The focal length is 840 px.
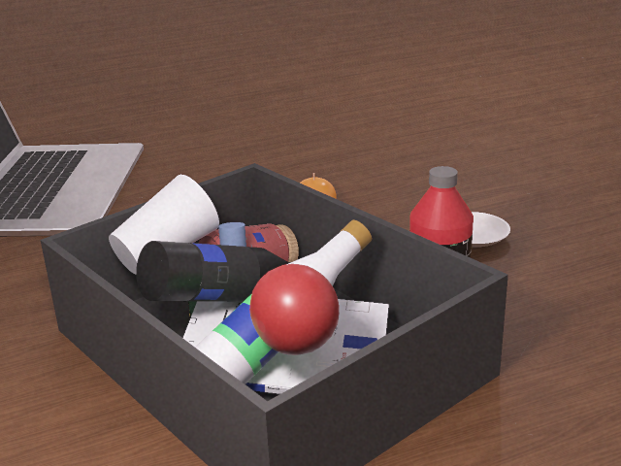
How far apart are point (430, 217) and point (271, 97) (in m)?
0.863

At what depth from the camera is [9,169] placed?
138.8 centimetres

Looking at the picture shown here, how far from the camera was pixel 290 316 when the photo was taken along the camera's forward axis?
28.95 inches

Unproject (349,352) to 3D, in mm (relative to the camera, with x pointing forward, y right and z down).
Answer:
(868, 40, 123)

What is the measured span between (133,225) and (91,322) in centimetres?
11.2

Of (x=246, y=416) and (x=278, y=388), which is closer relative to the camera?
(x=246, y=416)

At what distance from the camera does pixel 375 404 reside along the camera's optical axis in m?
0.744

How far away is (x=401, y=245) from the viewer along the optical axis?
91.2 cm

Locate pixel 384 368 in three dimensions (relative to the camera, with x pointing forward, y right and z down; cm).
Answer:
(73.6, 6.5, 11.8)

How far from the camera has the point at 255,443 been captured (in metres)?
0.680

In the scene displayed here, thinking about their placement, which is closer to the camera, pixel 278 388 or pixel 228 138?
pixel 278 388

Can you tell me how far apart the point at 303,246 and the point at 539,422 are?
1.218 ft

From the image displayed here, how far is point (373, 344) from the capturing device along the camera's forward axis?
0.725 m

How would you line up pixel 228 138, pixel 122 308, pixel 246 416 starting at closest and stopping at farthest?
pixel 246 416
pixel 122 308
pixel 228 138

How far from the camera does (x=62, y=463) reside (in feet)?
2.551

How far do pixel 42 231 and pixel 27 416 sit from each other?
1.337ft

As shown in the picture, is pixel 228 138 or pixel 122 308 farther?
pixel 228 138

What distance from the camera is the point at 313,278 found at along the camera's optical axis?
2.474 feet

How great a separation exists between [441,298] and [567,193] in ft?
1.491

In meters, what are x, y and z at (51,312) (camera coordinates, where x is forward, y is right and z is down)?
(1.012, -0.313, 0.096)

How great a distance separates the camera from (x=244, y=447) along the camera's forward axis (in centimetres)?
69.9

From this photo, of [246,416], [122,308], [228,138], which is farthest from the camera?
[228,138]

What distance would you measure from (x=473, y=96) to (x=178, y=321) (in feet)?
2.986
